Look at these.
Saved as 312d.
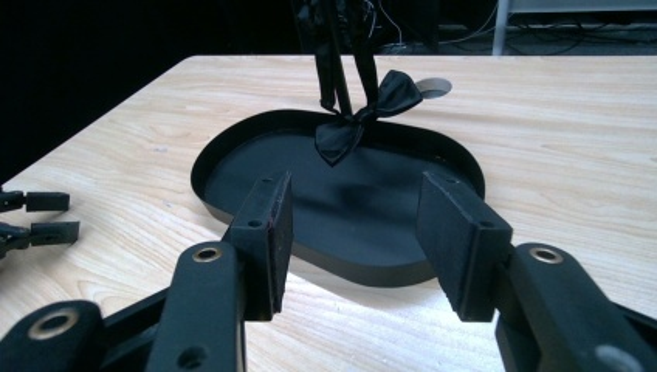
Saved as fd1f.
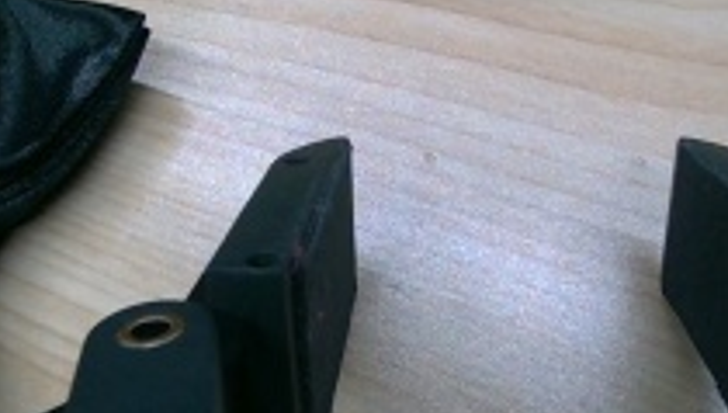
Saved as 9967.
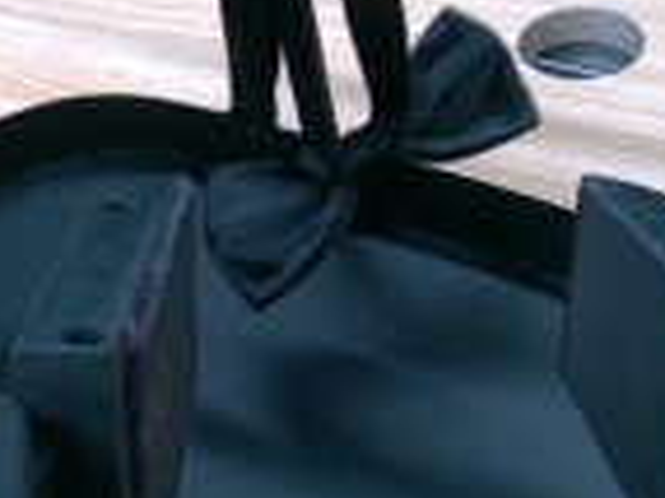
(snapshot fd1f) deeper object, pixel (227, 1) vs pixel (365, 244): pixel (227, 1)
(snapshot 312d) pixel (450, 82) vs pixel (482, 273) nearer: pixel (482, 273)
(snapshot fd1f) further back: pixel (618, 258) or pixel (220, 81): pixel (220, 81)
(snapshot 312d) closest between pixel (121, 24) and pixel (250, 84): pixel (250, 84)
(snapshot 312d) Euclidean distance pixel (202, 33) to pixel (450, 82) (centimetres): 128.8
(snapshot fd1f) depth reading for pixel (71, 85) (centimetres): 12.0
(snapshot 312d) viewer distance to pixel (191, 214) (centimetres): 35.3
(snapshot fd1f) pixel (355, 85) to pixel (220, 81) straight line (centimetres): 2.3
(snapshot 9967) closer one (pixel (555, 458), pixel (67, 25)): pixel (555, 458)
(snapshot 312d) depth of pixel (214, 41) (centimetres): 148.0
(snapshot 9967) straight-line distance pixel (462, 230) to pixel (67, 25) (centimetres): 24.8
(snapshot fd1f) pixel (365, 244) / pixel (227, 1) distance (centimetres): 5.5
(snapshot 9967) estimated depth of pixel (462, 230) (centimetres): 33.3
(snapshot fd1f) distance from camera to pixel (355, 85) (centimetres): 12.7
